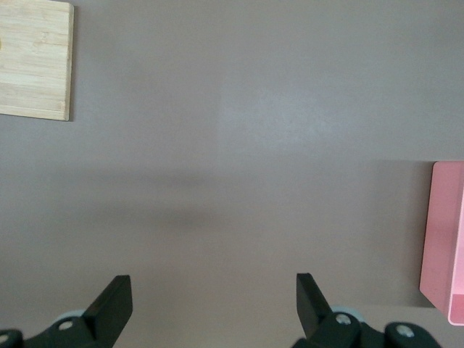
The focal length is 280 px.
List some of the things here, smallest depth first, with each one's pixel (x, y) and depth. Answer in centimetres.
- pink plastic box: [442, 271], 55.2 cm
- light wooden board: [36, 35], 57.9 cm

